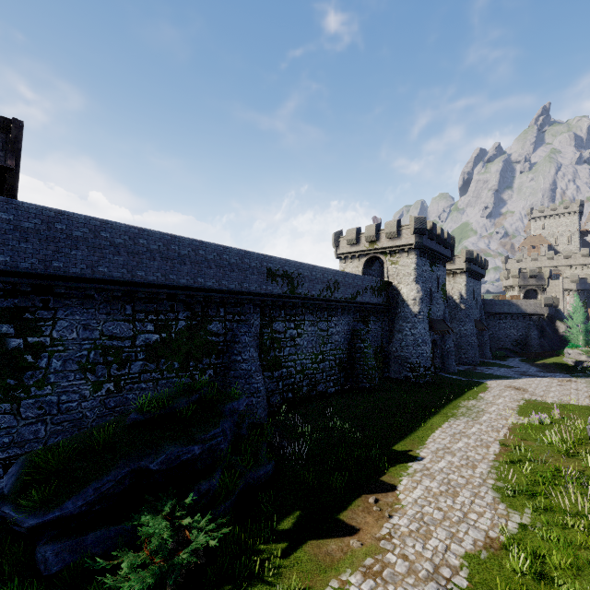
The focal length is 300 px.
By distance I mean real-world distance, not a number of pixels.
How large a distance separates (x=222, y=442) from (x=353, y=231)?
2950 cm

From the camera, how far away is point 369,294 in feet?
94.5

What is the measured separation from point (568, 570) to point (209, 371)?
15.1 meters

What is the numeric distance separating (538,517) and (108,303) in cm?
1782

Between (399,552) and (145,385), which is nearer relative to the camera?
(399,552)

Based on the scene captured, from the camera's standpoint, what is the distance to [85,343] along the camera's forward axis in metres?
12.4

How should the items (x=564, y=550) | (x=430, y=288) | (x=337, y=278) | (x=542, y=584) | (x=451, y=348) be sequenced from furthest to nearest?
(x=451, y=348), (x=430, y=288), (x=337, y=278), (x=564, y=550), (x=542, y=584)

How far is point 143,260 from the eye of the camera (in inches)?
540

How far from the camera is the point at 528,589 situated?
279 inches

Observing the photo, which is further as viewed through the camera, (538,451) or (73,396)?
(538,451)

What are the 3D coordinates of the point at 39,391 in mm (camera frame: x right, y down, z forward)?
(-9844, 3707, 11352)

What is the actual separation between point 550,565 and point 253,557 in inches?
300

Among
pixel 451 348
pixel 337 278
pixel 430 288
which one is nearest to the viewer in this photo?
pixel 337 278

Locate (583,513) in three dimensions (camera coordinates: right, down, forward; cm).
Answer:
(915, 695, 937)

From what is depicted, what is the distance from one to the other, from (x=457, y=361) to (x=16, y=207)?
164ft

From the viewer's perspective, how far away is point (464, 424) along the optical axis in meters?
17.6

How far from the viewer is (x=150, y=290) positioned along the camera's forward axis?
1399cm

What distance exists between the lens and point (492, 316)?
187ft

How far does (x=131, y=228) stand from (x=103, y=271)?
2.31 metres

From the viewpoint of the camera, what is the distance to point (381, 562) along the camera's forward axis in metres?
7.61

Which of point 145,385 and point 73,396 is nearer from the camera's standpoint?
point 73,396

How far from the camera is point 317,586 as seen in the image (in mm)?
6969

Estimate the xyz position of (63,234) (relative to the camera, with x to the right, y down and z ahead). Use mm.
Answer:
(-9100, -2370, 11578)
